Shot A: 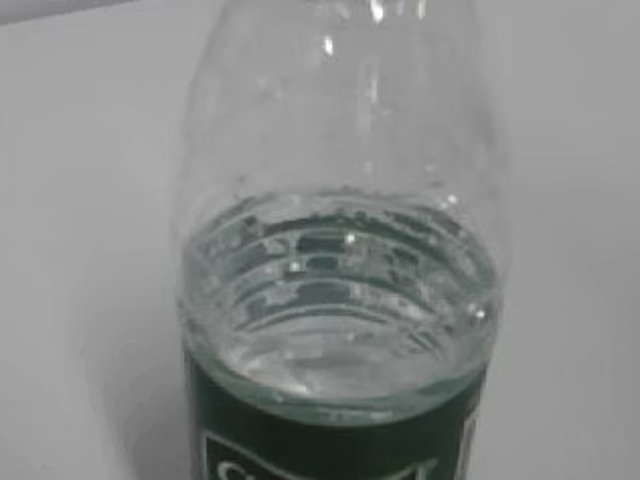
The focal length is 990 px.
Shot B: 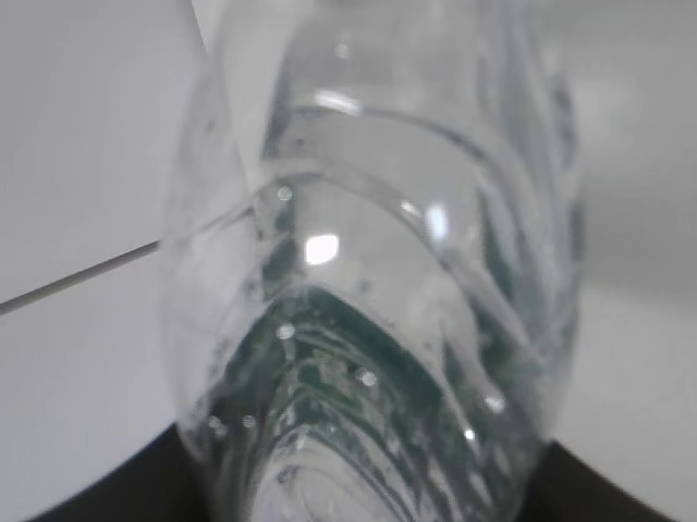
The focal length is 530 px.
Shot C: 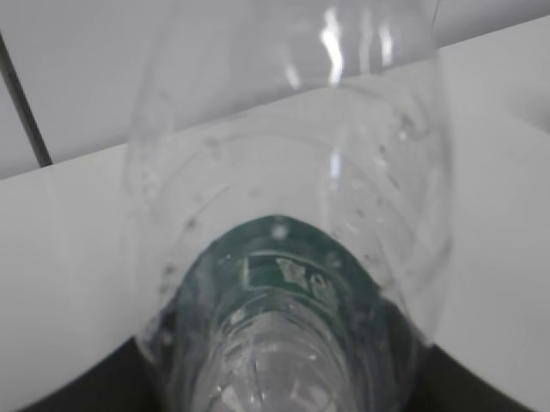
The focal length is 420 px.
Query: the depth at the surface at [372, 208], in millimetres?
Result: 275 mm
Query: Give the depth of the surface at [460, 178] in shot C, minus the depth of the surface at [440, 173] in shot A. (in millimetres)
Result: -70 mm
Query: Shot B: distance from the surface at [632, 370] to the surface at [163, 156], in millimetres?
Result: 325 mm
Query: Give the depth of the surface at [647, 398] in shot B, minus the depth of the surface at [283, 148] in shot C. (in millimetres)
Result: -76 mm
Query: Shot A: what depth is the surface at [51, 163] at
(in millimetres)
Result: 366 mm
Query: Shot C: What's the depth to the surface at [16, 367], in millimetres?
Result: 184 mm
